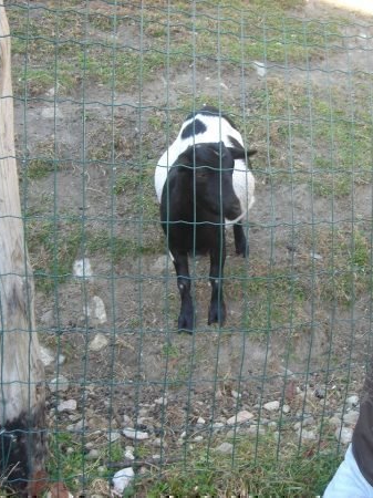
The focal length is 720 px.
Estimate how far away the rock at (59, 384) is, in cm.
383.6
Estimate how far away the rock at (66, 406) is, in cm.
366.8
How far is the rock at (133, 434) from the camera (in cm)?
352.3
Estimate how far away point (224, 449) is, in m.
3.357
